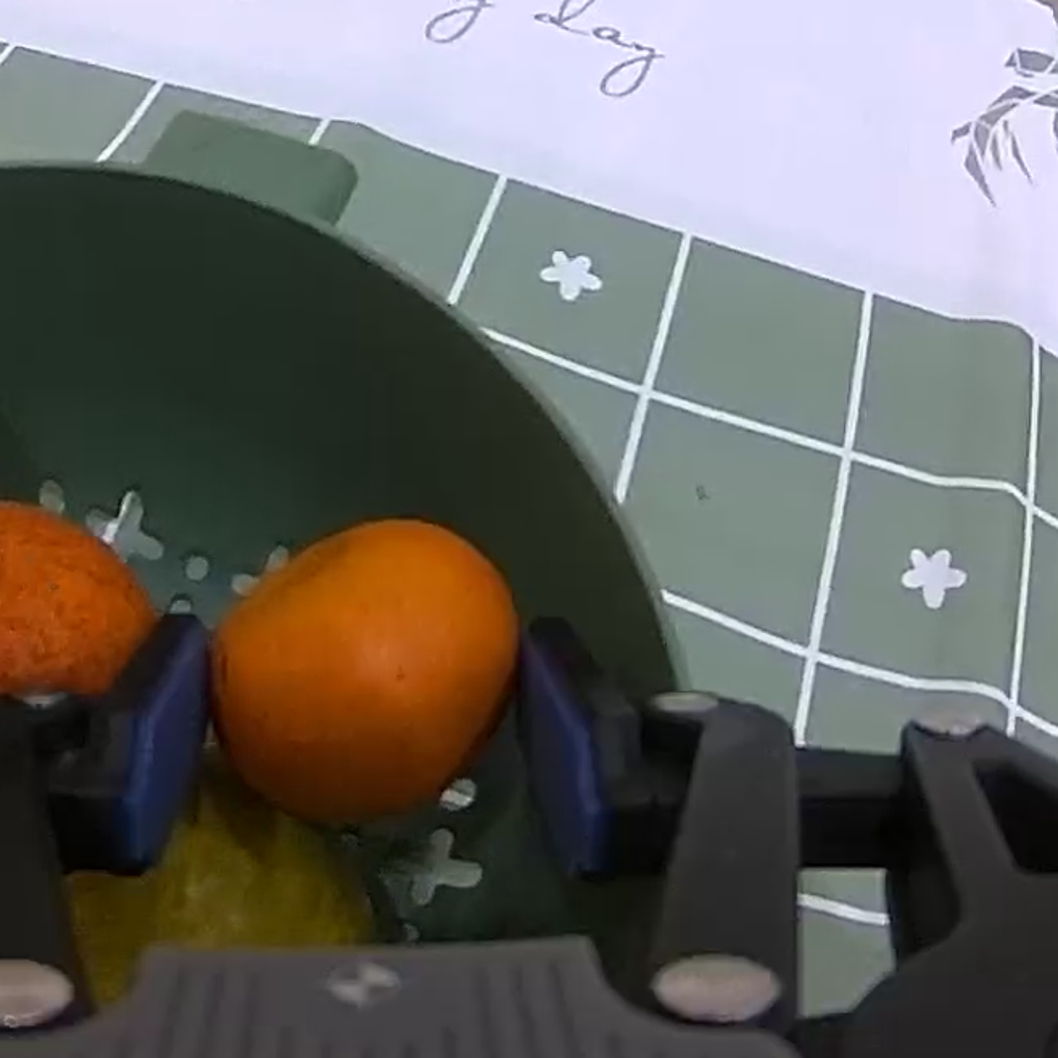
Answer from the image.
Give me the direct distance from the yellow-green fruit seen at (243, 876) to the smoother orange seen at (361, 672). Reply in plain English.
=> I'd say 4.1 centimetres.
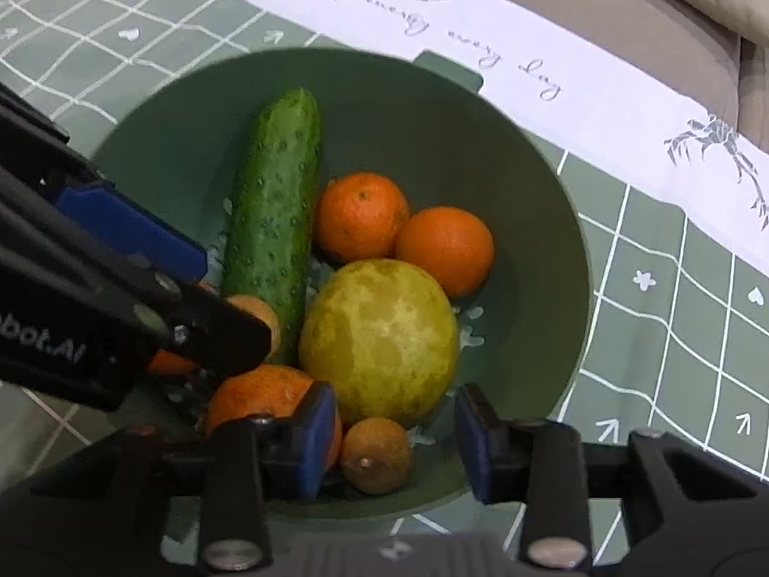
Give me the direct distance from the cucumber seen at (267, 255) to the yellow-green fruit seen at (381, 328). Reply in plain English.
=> I'd say 5.7 centimetres.
